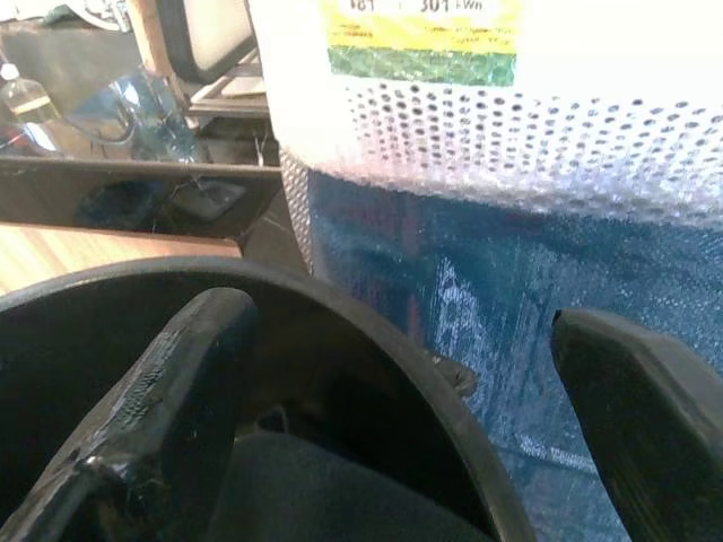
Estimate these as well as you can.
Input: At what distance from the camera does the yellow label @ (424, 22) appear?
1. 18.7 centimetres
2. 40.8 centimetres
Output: 1
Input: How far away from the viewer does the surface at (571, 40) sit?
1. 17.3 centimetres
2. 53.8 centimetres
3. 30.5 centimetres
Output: 1
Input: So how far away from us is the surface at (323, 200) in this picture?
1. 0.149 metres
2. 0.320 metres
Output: 2
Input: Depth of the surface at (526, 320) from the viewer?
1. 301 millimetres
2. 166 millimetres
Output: 1
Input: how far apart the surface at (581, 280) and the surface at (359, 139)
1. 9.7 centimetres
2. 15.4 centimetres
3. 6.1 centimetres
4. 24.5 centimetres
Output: 2
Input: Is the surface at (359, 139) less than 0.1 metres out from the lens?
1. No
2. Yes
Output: 1
